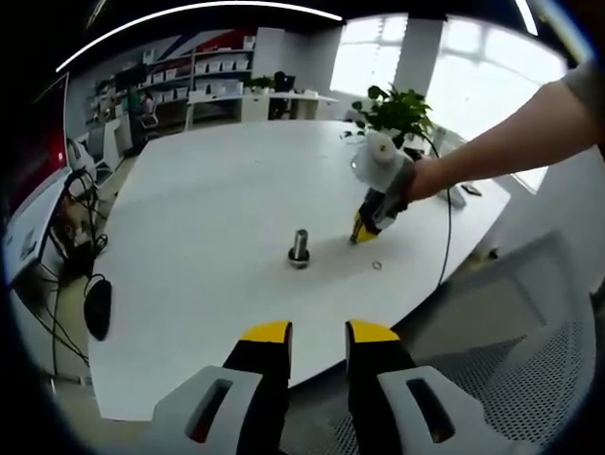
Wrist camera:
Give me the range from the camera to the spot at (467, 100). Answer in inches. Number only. 67.4
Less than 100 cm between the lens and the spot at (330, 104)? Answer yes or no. No.
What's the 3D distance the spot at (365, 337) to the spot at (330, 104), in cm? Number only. 378.0
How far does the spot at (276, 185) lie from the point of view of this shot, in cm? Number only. 52.9
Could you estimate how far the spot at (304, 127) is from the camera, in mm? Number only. 1047
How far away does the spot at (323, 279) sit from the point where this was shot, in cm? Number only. 32.4
